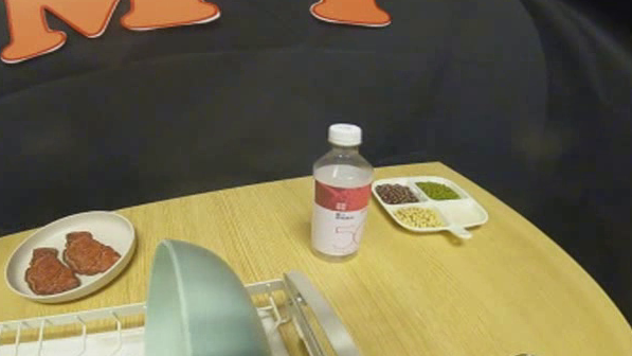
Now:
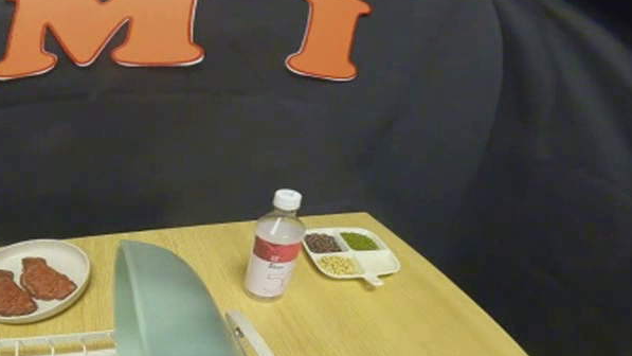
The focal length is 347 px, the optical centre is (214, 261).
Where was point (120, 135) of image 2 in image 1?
[153, 97]
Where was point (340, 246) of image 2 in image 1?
[417, 196]
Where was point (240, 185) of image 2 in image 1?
[294, 138]
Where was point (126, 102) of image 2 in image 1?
[152, 61]
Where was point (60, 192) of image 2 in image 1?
[102, 165]
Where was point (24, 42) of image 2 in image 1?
[26, 26]
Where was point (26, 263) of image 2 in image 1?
[70, 238]
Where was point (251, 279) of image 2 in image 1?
[317, 235]
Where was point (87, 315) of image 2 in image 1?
[132, 288]
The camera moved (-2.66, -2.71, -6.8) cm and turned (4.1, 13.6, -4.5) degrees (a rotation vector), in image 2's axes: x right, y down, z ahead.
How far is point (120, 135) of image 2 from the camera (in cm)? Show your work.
Same point in image 1: (153, 97)
Lens distortion: too large to triangulate
Depth ≈ 53.3 cm
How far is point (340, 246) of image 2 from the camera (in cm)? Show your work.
Same point in image 1: (417, 196)
Lens distortion: too large to triangulate
Depth ≈ 56.9 cm
